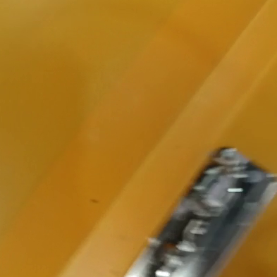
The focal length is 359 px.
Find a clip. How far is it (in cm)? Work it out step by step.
Pixel: (199, 238)
Edges: (166, 221), (225, 263)
Size in pixels = sqrt((225 - 166)^2 + (263 - 221)^2) = 72 px
Real size: about 3.1 cm
Distance from the camera = focal length * real size / size in pixels = 359 * 3.1 / 72 = 15.5 cm
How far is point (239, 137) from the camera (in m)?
0.162
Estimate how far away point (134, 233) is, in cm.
16.0
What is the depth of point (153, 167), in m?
0.167
